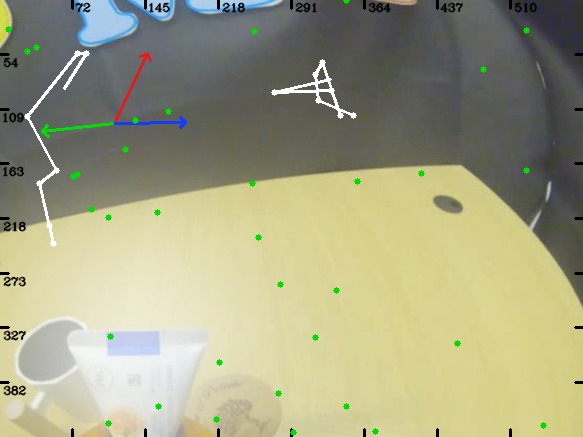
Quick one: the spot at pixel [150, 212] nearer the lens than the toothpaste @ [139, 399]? No
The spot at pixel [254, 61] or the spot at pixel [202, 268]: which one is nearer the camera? The spot at pixel [202, 268]
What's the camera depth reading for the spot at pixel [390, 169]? Around 0.669 m
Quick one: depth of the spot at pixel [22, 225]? Around 0.626 m
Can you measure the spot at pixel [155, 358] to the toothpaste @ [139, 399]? Around 0.018 m
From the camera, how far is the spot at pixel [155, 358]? Around 0.089 m
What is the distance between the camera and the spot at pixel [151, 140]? Around 0.586 m
